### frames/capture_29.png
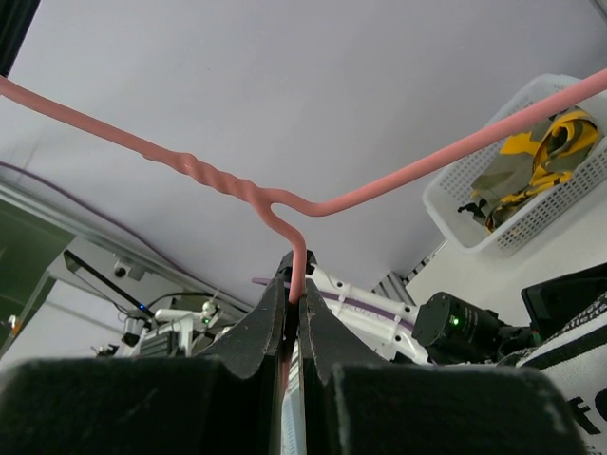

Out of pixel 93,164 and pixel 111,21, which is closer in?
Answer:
pixel 111,21
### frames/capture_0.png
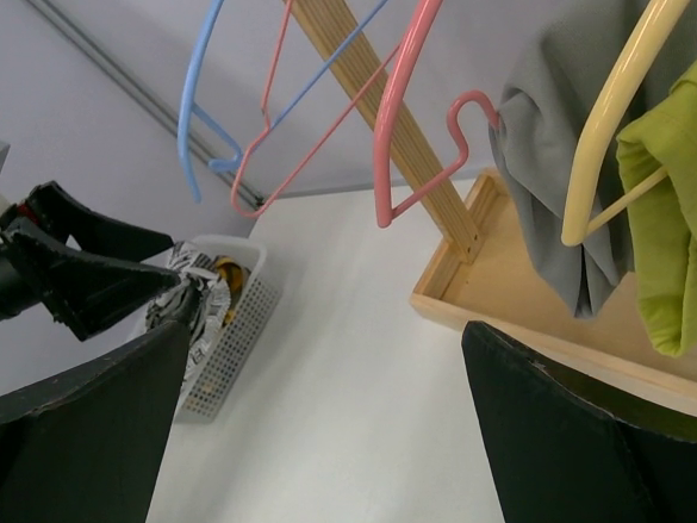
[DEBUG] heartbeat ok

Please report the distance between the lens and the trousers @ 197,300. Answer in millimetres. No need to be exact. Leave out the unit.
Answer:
719
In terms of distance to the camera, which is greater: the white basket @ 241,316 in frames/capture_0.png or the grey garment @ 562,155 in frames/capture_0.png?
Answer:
white basket
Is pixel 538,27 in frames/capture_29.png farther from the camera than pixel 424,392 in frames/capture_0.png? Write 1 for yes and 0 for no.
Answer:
1
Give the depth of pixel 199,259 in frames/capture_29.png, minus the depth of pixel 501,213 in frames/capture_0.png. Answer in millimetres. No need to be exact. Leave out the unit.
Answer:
217
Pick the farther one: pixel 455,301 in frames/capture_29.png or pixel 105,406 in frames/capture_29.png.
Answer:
pixel 455,301 in frames/capture_29.png
